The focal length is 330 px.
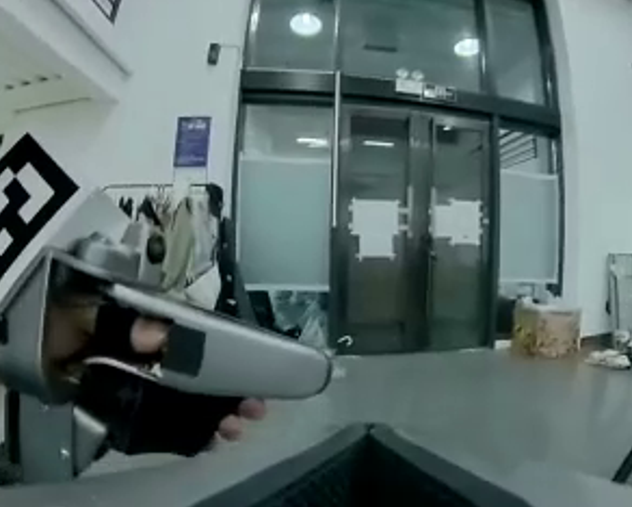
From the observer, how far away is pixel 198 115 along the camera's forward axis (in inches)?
107.28

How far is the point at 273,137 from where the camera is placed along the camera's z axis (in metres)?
3.08

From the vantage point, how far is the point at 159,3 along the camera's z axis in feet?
8.82

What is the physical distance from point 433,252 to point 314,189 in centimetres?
131.8

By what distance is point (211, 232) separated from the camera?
99.39 inches

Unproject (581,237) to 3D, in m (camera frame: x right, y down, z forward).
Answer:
(2.846, -0.203, 2.826)

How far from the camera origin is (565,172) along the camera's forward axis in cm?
300.9

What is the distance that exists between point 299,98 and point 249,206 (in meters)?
1.14

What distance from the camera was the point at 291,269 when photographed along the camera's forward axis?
3.08 meters

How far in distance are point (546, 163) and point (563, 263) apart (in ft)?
3.90

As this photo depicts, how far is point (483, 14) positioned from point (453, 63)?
34.18 inches

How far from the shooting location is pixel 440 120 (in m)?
3.07

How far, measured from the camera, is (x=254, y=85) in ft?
9.74

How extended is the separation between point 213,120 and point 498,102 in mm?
2880

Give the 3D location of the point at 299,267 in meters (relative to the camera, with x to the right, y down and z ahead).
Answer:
(-0.154, 0.130, 3.083)

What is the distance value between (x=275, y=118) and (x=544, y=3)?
12.524 ft

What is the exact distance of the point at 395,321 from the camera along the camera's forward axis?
3.09 meters

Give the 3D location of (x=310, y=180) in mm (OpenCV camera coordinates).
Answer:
(-60, -684, 3083)
